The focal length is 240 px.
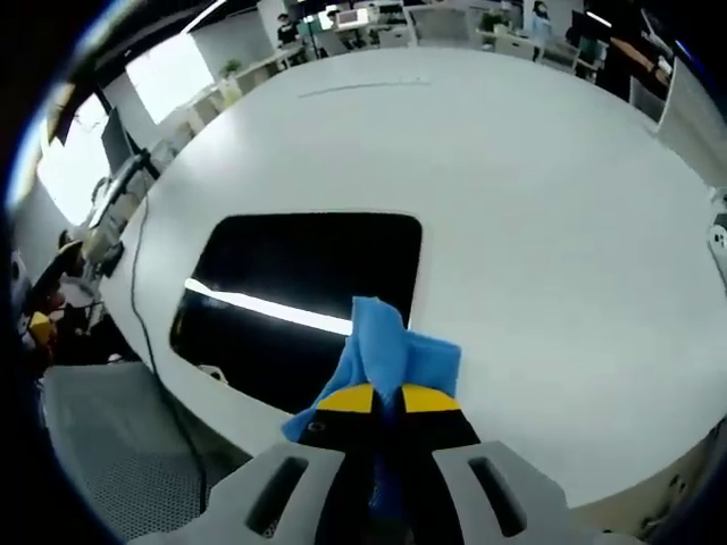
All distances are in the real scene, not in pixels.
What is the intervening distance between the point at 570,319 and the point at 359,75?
624mm

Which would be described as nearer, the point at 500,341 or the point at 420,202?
the point at 500,341

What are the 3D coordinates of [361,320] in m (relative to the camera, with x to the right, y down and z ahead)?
(-0.008, 0.022, 0.122)

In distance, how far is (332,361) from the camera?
0.140m

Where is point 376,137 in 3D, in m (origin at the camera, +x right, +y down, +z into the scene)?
(0.000, -0.167, 0.250)

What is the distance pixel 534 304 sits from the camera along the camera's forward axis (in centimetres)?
13.6

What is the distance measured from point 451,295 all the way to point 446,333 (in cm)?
2.5

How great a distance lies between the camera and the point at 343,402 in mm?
86

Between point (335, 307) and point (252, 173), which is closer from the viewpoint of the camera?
point (335, 307)

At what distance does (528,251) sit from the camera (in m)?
0.154

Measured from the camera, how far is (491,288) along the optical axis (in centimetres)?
14.7

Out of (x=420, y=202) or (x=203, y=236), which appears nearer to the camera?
(x=420, y=202)

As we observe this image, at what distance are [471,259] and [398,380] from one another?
10.0cm

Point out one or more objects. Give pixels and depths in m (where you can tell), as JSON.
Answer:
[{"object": "worktop", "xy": [545, 193], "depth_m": 0.175}, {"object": "dark rectangular mirror", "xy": [298, 284]}]

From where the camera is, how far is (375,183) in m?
0.210

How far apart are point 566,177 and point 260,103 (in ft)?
2.333

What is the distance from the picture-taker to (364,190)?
20.8cm

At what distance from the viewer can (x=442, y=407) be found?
8.3cm
